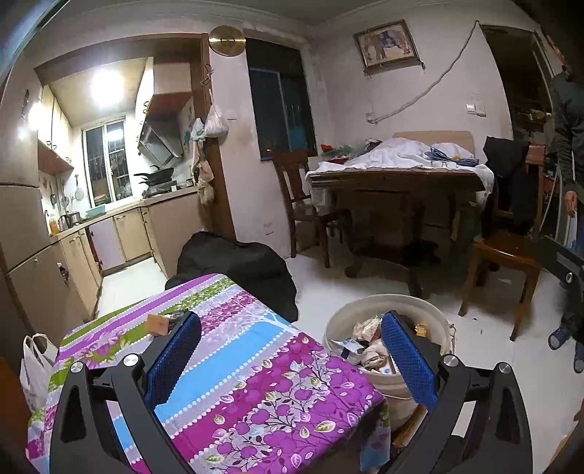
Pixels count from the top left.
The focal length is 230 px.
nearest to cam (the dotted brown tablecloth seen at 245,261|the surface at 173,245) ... not in view
the surface at 202,361 distance from lens (cm) ... 32.5
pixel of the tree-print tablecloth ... not in the image
more distant of the floral purple-and-blue tablecloth seen at 255,368 / the surface at 313,181 ... surface at 313,181
3D distance between the surface at 448,98 and the surface at 266,350 (cm) ... 209.1
